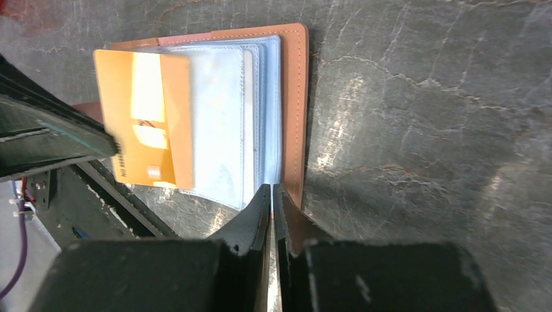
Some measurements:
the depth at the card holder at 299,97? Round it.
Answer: About 0.14 m.
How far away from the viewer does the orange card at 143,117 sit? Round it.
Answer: About 0.17 m.
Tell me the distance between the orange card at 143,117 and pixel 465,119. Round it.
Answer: About 0.17 m.
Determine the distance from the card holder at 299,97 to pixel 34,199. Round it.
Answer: About 0.42 m.
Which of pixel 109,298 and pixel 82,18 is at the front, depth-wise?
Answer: Pixel 109,298.
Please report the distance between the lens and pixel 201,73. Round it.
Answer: About 0.16 m.
